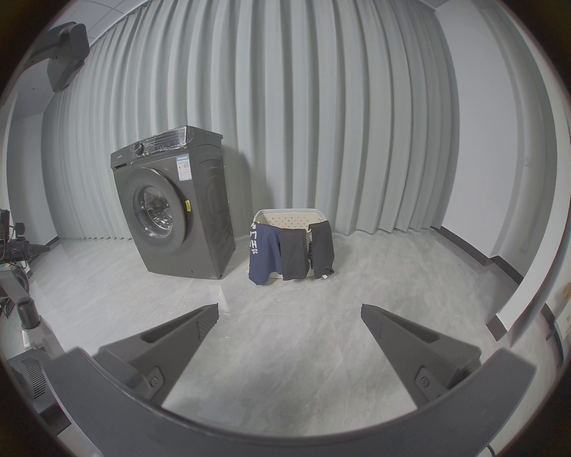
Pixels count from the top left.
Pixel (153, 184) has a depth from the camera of 57.8 centimeters.
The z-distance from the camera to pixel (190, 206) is 66.4 centimeters.
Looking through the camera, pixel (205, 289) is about 81.3 centimeters away.
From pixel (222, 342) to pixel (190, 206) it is 62.6 centimeters.
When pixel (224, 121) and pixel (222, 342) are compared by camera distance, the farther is pixel (224, 121).
